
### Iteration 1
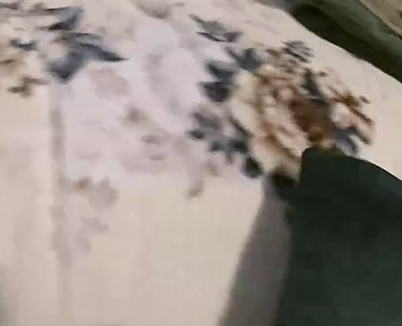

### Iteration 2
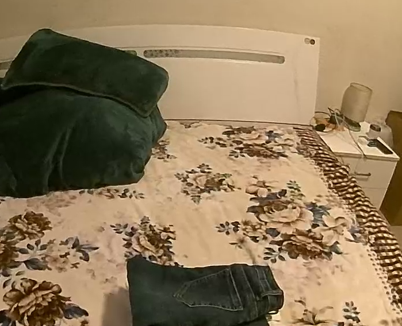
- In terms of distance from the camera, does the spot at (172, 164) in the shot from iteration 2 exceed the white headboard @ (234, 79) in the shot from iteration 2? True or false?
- False.
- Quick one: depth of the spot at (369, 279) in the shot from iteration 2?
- 0.868m.
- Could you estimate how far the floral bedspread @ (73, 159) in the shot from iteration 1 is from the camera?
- 0.220m.
